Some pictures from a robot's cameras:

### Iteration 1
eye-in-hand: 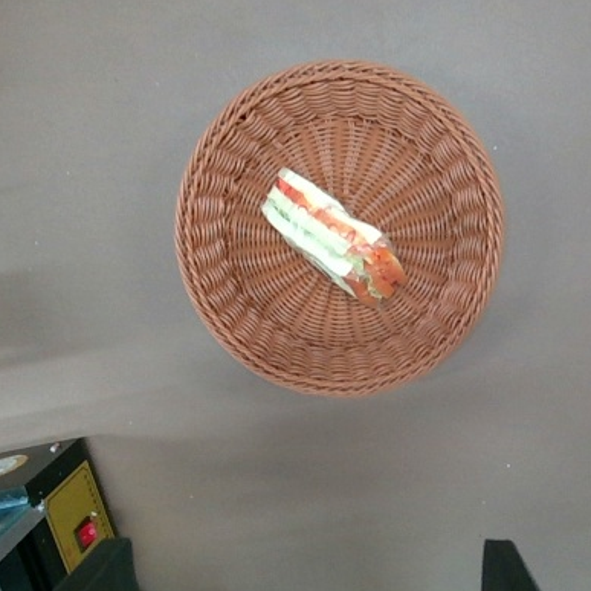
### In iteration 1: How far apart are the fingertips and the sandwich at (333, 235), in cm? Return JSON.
{"estimate_cm": 34.0}


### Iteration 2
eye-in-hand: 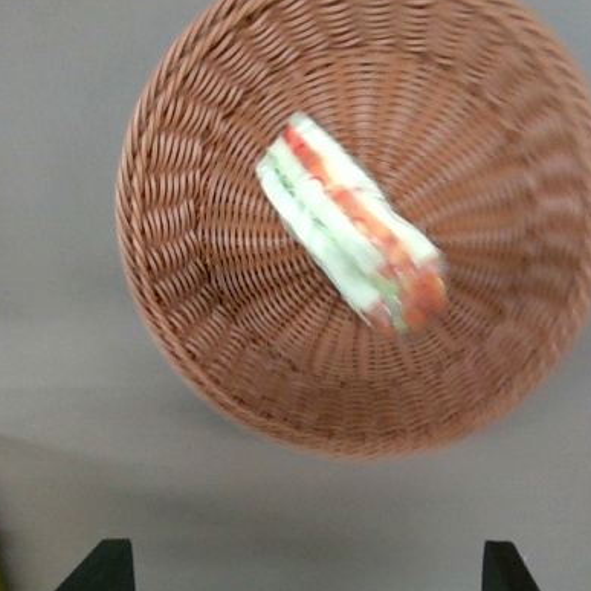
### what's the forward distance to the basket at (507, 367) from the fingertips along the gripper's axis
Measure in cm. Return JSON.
{"estimate_cm": 22.8}

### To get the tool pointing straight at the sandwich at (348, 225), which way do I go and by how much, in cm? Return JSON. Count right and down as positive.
{"right_cm": 0.9, "down_cm": -9.6}


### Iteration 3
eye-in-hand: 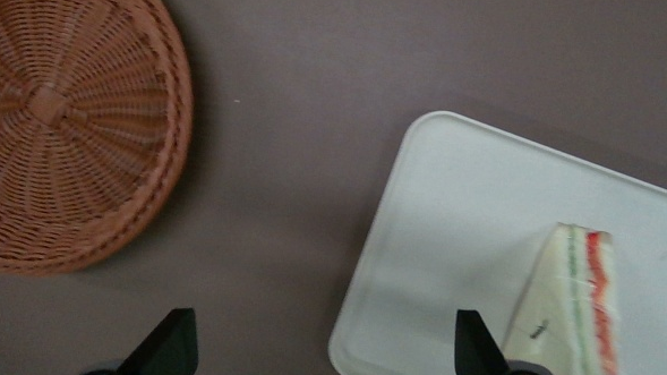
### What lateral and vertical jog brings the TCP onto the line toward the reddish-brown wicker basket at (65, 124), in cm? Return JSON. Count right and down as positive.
{"right_cm": -25.6, "down_cm": -5.9}

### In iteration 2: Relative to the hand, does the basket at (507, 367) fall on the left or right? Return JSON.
{"estimate": "right"}

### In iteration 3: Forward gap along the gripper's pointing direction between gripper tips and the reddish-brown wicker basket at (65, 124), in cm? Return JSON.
{"estimate_cm": 24.7}

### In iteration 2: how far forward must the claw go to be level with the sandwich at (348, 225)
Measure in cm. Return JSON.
{"estimate_cm": 15.3}

